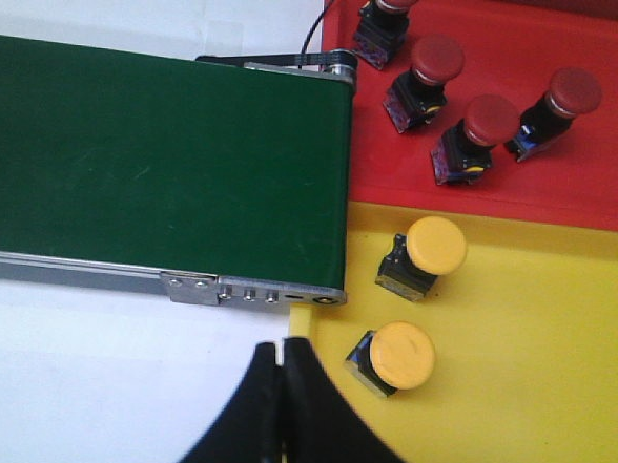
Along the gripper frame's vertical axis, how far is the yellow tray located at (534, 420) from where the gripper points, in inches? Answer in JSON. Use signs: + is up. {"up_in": -7}
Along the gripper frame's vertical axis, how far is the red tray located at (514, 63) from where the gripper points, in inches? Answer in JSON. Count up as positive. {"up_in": 2}
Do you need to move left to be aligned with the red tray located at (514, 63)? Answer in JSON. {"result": false}
